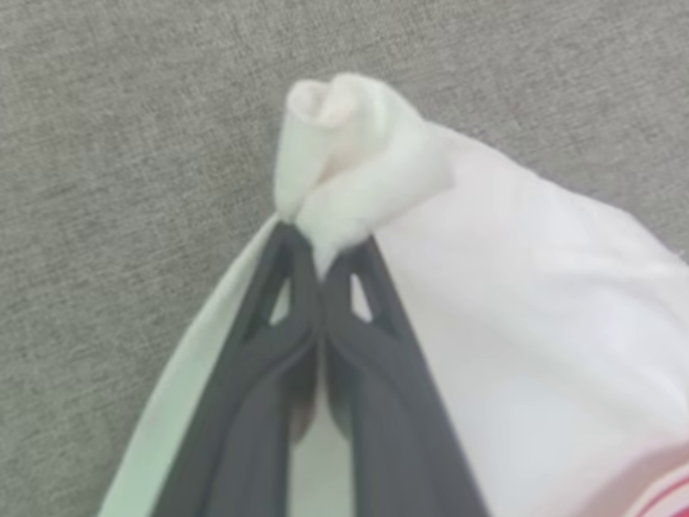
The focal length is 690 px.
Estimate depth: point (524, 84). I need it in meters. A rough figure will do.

0.18

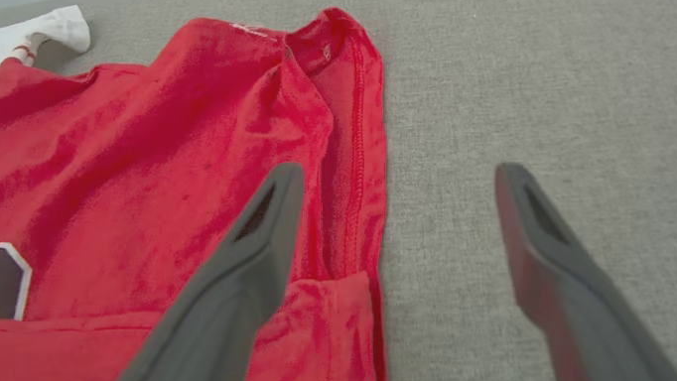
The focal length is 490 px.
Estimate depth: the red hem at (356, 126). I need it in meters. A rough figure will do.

0.24

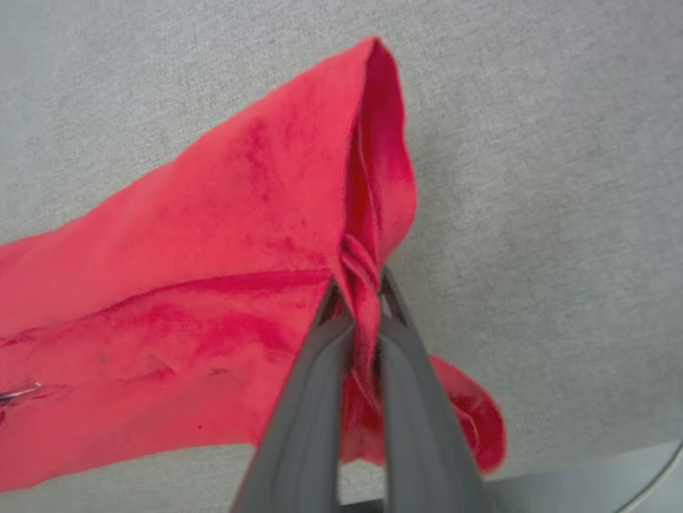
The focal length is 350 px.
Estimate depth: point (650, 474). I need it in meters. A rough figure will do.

0.14

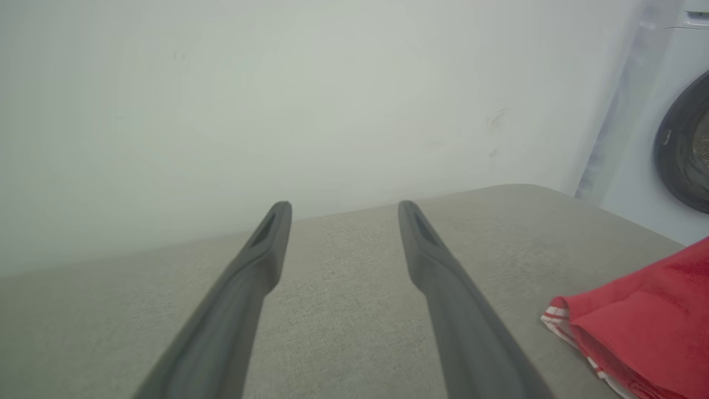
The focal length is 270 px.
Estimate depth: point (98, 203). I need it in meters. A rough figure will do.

0.46

